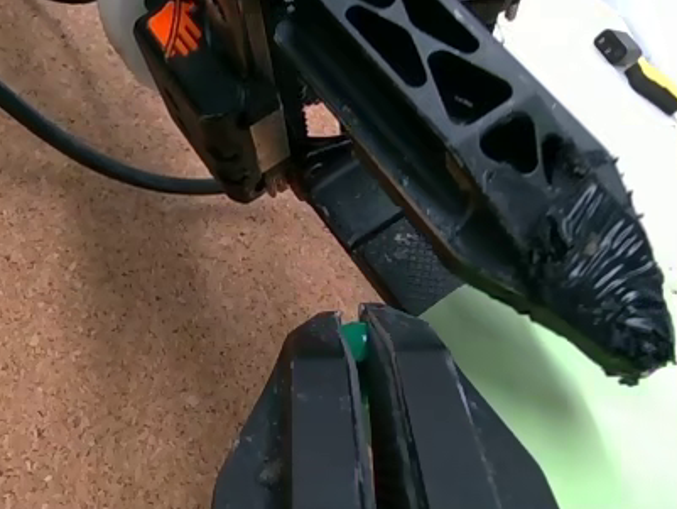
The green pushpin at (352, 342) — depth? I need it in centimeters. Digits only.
8.6
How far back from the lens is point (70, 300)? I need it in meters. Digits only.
0.167
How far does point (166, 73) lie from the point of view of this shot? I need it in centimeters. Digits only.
11.2
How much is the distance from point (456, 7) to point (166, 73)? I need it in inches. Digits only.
1.9
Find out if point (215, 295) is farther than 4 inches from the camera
Yes.
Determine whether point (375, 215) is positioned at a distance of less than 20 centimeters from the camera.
Yes.
